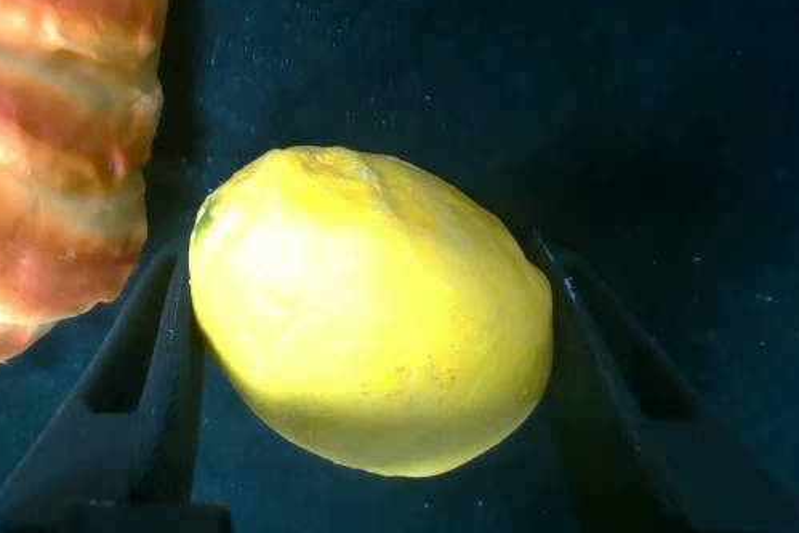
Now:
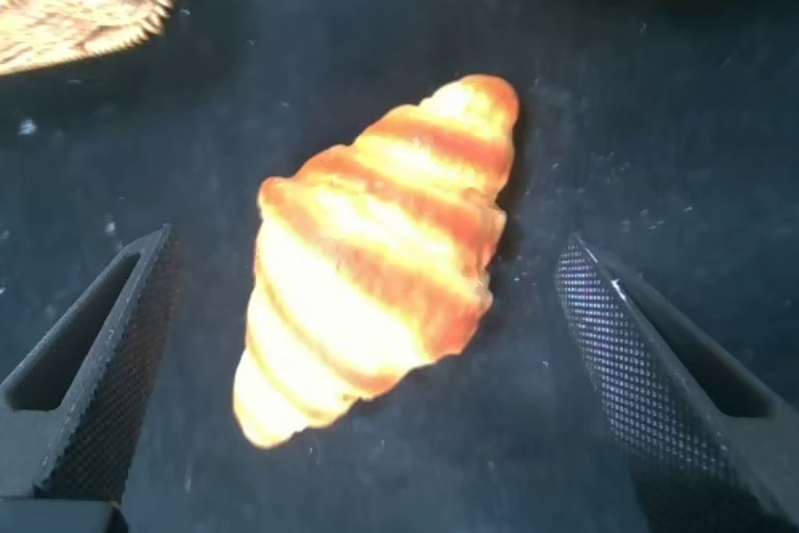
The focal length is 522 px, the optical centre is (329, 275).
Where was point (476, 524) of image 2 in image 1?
[198, 480]
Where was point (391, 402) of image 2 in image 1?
[70, 349]
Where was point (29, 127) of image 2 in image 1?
out of view
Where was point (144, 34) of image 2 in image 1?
out of view
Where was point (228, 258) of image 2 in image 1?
out of view
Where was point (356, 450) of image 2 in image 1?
[39, 407]
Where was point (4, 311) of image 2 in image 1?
out of view
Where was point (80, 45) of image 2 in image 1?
out of view
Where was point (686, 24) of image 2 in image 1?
out of view
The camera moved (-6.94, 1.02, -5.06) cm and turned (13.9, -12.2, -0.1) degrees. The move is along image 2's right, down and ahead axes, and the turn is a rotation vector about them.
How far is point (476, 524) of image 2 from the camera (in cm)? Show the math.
In image 1: (198, 480)
Lens distortion: small
With the camera's turn undone = (198, 480) rotated by (-13.9, 12.2, 0.1) degrees = (302, 635)
Shift in x = 302 - 476 = -174 px
Pixels from centre = 302 - 329 = -27 px
Depth = (focal length * move right - pixels from centre * move ahead) / shift = (522 * (-6.94) - (-27) * (-5.06)) / (-174) = (-3622.68 - 136.62) / (-174) = -3759.3 / (-174) = 21.6 cm
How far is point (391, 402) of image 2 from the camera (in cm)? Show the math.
In image 1: (70, 349)
Lens distortion: small
With the camera's turn undone = (70, 349) rotated by (-13.9, 12.2, 0.1) degrees = (186, 474)
Shift in x = 186 - 391 = -205 px
Pixels from centre = 186 - 329 = -143 px
Depth = (focal length * move right - pixels from centre * move ahead) / shift = (522 * (-6.94) - (-143) * (-5.06)) / (-205) = (-3622.68 - 723.58) / (-205) = -4346.26 / (-205) = 21.2 cm
